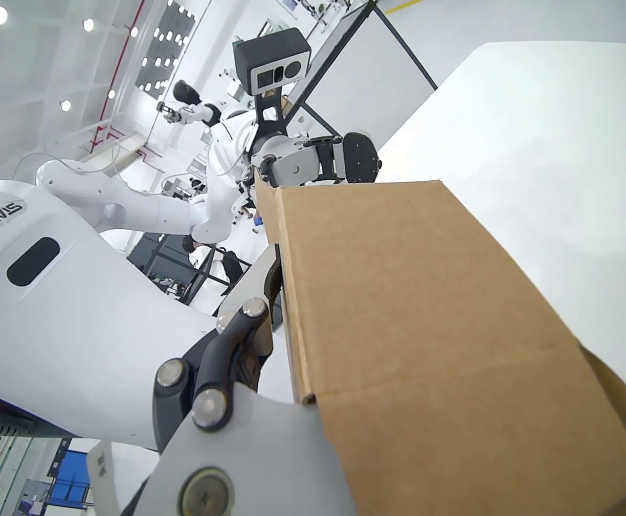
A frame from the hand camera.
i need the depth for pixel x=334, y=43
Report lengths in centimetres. about 84.1 centimeters
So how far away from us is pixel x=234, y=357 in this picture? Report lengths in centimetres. about 7.2 centimeters
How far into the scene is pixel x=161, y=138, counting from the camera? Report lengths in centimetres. about 550.9 centimeters
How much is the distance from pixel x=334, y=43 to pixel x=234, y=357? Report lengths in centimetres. about 112.2 centimeters
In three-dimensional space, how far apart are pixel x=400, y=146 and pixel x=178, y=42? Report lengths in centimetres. about 692.1 centimeters
